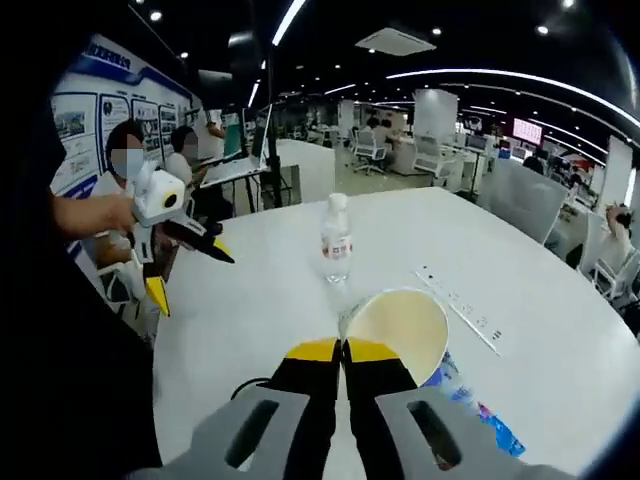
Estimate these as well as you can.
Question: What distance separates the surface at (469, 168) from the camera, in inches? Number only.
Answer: 115.8

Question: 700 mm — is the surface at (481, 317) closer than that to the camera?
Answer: yes

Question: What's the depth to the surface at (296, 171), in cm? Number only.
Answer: 219.6

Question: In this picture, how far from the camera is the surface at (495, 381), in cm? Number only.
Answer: 22.8

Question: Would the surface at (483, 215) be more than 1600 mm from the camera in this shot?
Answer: no

